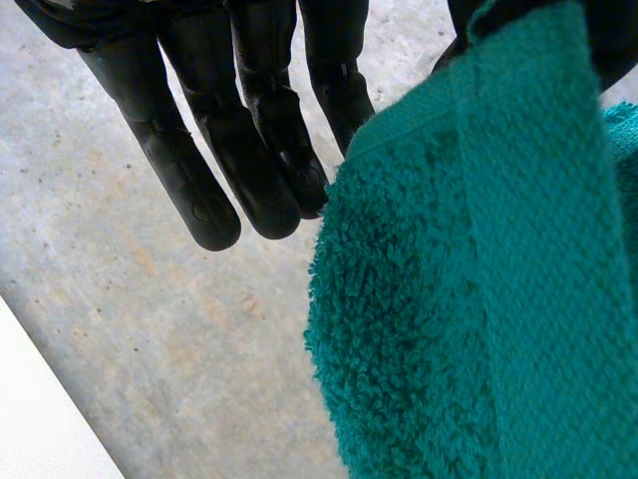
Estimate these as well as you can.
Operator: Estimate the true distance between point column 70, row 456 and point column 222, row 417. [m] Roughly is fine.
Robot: ~0.22 m
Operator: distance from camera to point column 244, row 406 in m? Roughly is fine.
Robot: ~0.65 m
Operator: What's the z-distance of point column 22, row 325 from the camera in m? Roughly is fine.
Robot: ~0.66 m
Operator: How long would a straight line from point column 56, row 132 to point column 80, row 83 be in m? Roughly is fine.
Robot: ~0.10 m
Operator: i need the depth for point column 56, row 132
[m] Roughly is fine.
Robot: ~0.71 m
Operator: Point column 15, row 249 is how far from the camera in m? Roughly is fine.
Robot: ~0.68 m
